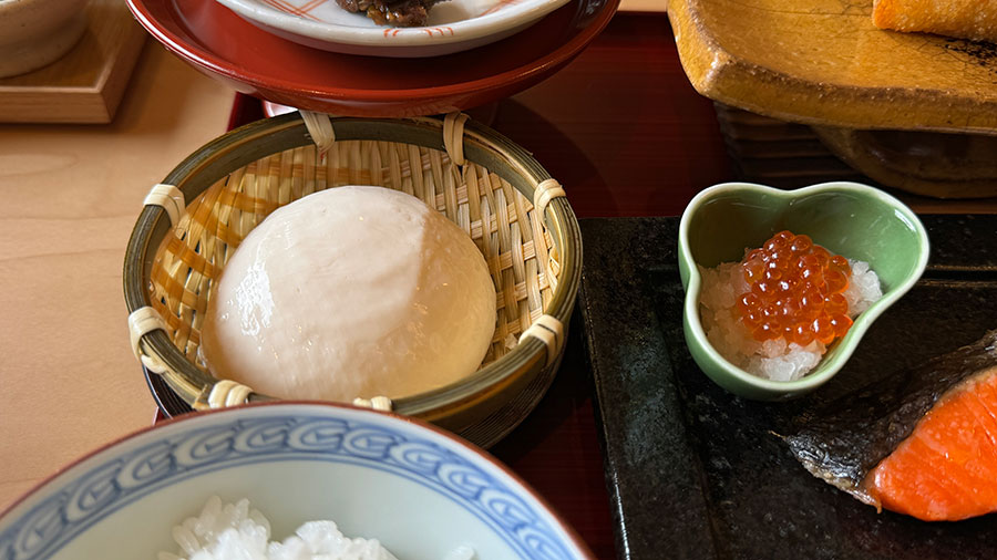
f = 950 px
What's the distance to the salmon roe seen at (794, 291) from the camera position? Close to 28.2cm.
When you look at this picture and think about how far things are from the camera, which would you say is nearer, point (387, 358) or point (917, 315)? Point (387, 358) is nearer the lens.
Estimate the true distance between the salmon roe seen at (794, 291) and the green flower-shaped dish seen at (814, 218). About 3.8cm.
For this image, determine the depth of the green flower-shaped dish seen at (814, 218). It's about 30.8cm away.
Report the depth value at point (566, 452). 27.9cm.
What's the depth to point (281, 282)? About 26.4cm.
